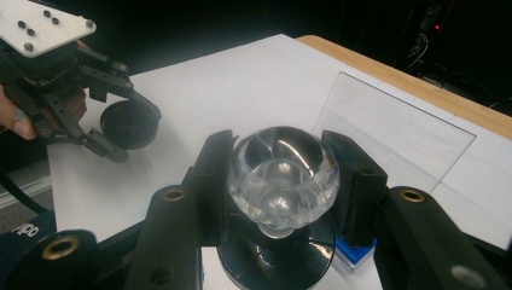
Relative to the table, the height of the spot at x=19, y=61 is 13.2 centimetres.
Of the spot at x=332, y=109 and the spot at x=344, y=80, the spot at x=344, y=80 is higher.
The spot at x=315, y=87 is 0.0 centimetres above the table.
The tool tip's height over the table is 14.6 centimetres.
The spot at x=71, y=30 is 15.3 centimetres above the table.
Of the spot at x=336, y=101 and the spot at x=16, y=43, the spot at x=16, y=43 is higher.
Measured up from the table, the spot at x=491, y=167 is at 0.0 centimetres.
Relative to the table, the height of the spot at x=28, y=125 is 8.8 centimetres.
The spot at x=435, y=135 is 7.6 centimetres above the table.
